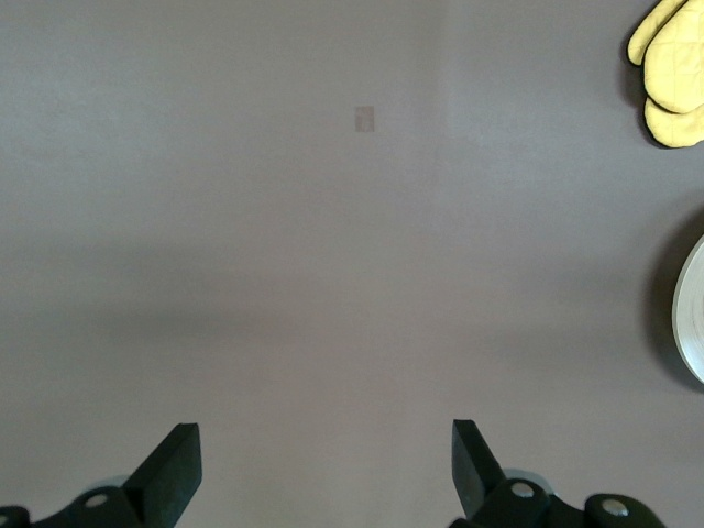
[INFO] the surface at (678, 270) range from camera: 57 cm.
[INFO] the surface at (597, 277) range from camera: 57 cm.
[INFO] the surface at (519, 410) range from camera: 60 cm.
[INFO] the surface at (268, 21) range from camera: 49 cm.
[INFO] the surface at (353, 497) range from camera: 61 cm.
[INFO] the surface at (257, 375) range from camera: 57 cm.
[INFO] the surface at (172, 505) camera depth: 13 cm.
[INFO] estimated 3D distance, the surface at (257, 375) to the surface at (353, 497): 23 cm.
